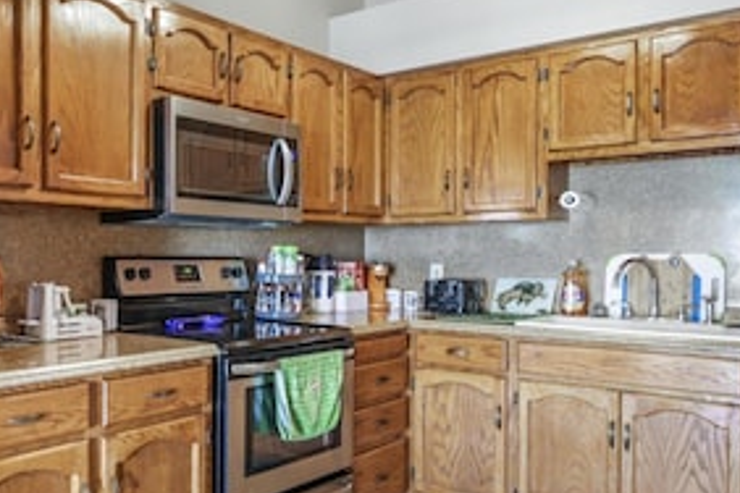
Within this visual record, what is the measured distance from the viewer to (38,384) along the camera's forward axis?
6.14ft

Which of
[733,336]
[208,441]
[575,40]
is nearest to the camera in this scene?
[208,441]

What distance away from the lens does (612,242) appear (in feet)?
12.3

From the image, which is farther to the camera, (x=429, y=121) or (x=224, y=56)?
(x=429, y=121)

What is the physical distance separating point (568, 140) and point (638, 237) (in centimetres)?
57

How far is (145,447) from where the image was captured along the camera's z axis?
219 cm

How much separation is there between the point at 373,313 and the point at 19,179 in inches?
81.2

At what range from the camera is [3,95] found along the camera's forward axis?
2197mm

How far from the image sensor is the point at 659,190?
3661 millimetres

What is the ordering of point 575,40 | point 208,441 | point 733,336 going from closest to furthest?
1. point 208,441
2. point 733,336
3. point 575,40

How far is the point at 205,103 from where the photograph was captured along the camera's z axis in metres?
2.92

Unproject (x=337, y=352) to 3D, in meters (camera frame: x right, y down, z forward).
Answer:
(-0.14, 0.42, 2.94)

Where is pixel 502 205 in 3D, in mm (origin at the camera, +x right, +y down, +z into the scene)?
(596, -188, 3708)

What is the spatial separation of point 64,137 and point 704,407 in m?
2.47

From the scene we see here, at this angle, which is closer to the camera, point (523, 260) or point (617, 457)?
point (617, 457)

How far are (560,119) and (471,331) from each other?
3.42 feet

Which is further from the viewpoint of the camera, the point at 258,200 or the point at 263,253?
the point at 263,253

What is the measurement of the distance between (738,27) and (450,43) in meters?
1.20

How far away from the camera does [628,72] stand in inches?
135

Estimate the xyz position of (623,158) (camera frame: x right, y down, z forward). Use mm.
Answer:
(1099, -389, 3613)

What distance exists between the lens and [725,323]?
3407mm

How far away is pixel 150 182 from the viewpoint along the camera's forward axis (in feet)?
8.88

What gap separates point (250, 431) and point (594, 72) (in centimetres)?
218
